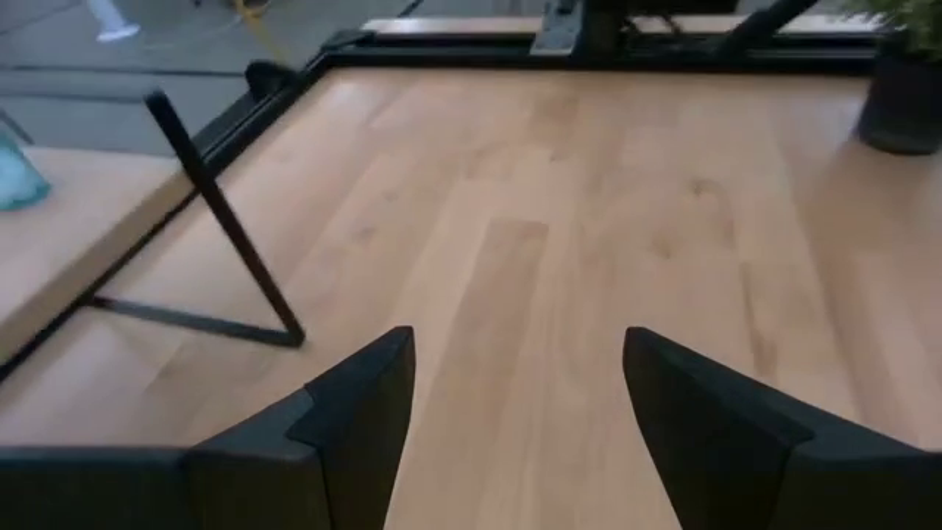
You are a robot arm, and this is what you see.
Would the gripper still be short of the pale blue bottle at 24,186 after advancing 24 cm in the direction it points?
nope

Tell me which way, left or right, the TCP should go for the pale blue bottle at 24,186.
From what I can see, left.

